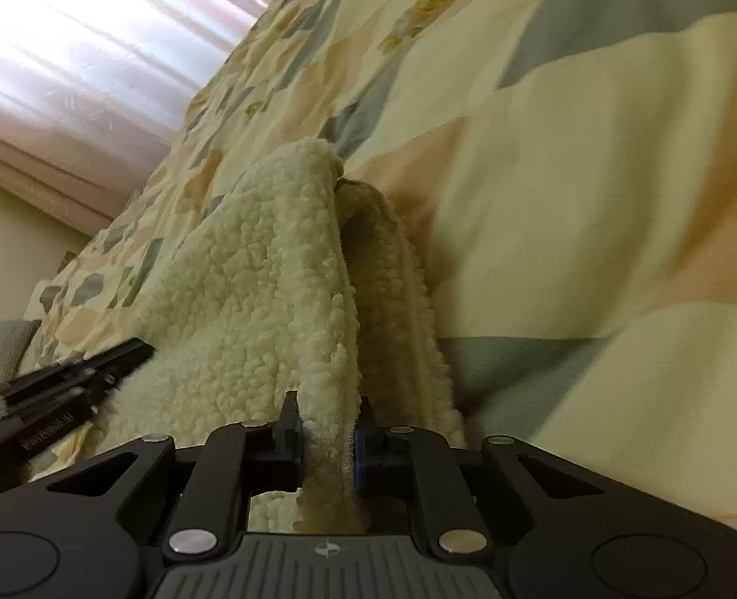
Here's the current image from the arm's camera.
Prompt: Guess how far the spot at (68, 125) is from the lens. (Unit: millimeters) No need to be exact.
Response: 1655 mm

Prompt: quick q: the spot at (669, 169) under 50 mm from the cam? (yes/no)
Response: no

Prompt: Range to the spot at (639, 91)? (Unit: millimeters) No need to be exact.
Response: 136 mm

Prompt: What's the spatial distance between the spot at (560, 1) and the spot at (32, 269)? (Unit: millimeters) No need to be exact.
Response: 2319 mm

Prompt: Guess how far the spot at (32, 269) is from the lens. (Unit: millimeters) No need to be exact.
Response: 1748 mm

